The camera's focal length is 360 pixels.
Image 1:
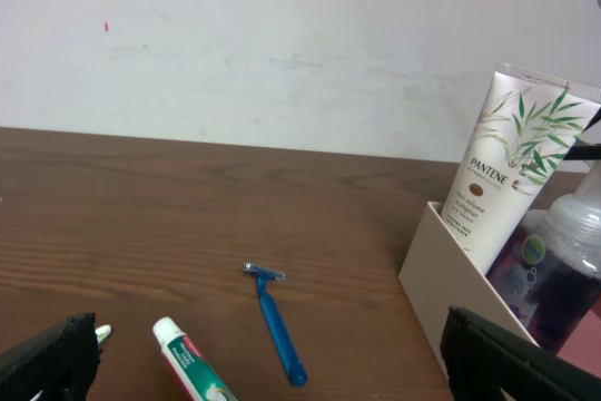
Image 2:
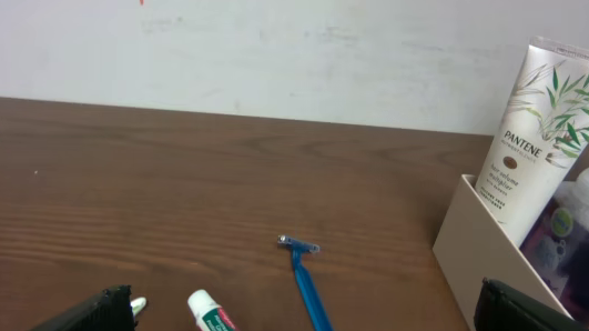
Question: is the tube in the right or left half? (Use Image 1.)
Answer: right

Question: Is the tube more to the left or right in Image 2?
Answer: right

